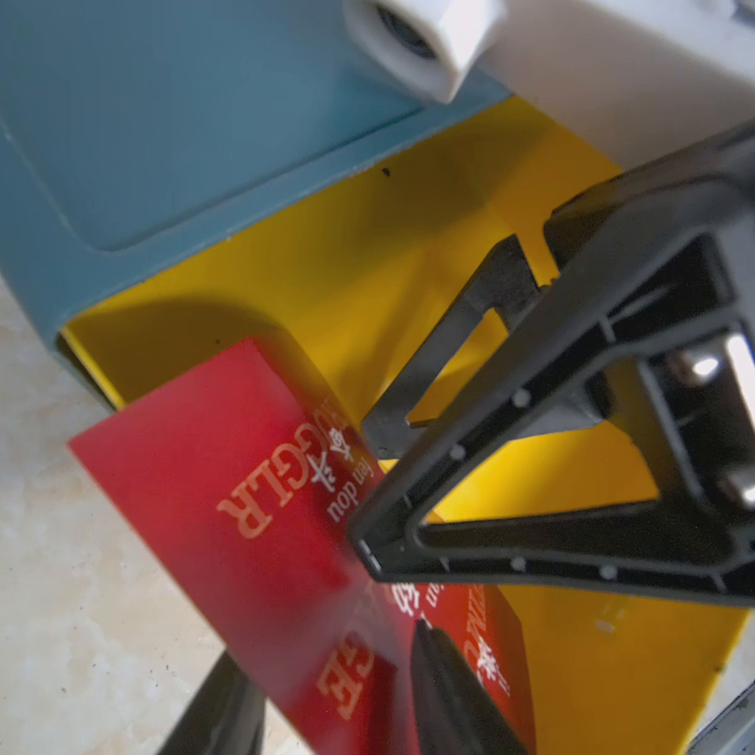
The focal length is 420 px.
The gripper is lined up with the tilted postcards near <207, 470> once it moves 2.3 centimeters to the left and 4.0 centimeters up.
